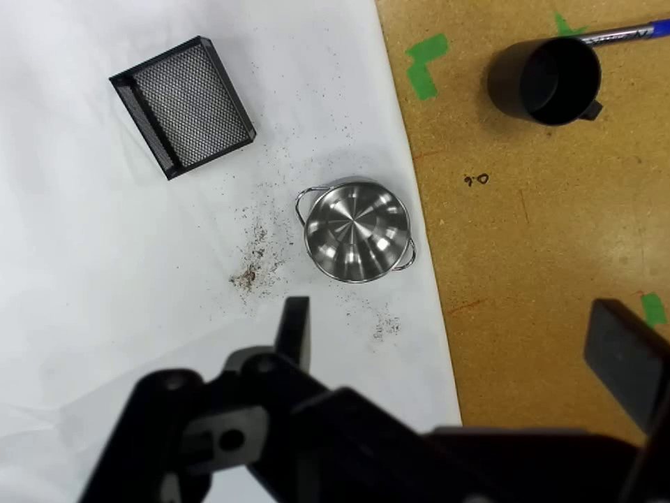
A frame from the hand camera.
1. Okay, how far behind the silvery pot @ (x=356, y=231) does the point at (x=372, y=381) sit?
Approximately 9.6 centimeters.
2. Okay, how far behind the point at (x=294, y=413) does the point at (x=3, y=385) sit?
Approximately 58.4 centimeters.
3. What is the depth value of the white cloth @ (x=120, y=245)?
About 62.7 centimeters.
4. Is the point at (x=72, y=383) farther from the camera than the point at (x=153, y=122), or is it the other way around?
The point at (x=72, y=383) is more distant.
5. If I'm looking through this camera, how far away is the point at (x=292, y=230)?
About 63.3 centimeters from the camera.
6. How far off is the point at (x=584, y=137) from whoever took this picture?
Roughly 61.7 centimeters from the viewpoint.
7. In the actual world, the point at (x=153, y=122) is how far from the silvery pot @ (x=356, y=231)?
The distance is about 25.8 centimeters.
